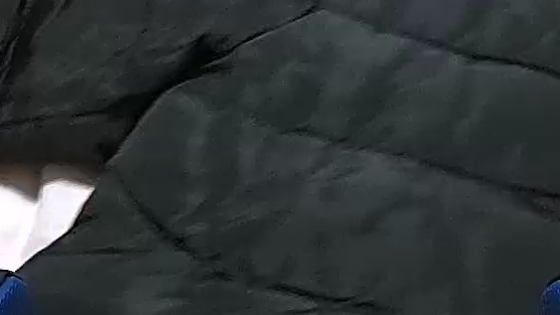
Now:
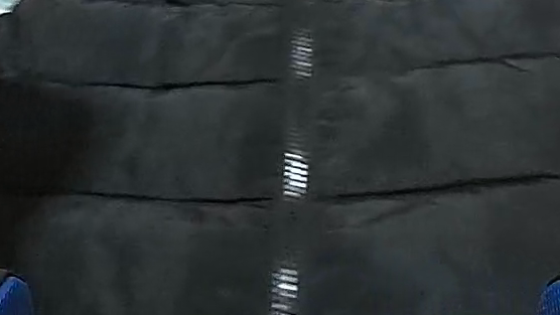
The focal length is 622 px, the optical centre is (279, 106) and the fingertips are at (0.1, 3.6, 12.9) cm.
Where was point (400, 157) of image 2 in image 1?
out of view
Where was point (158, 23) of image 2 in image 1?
out of view
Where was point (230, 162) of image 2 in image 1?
[551, 153]
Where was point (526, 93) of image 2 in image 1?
out of view
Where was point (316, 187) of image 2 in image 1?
out of view
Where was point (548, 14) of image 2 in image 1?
out of view
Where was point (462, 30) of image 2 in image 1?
out of view
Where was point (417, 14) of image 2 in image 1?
out of view
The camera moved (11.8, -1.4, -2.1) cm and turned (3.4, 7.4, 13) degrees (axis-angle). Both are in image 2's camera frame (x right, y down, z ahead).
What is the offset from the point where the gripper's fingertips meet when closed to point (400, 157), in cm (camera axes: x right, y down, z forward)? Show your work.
In image 1: out of view, so can't triangulate
Depth ≈ 28.3 cm
Right of the camera = (x − centre x) × depth / focal length = (400 − 279) × 28.3 / 622 = 5.5 cm
Down from the camera = (y − centre y) × depth / focal length = (157 − 106) × 28.3 / 622 = 2.3 cm
From the fingertips = (right, down, depth) − fingertips = (5.5, 2.3, 28.3) − (0.1, 3.6, 12.9) = (5.4, -1.3, 15.4) cm
Between the fingers? no
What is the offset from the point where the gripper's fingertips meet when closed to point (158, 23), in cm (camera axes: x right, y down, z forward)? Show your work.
In image 1: out of view, so can't triangulate
Depth ≈ 36.6 cm
Right of the camera ≈ -7.3 cm
Down from the camera ≈ -5.0 cm
From the fingertips = (right, down, depth) − fingertips = (-7.3, -5.0, 36.6) − (0.1, 3.6, 12.9) = (-7.4, -8.6, 23.7) cm
Between the fingers? no
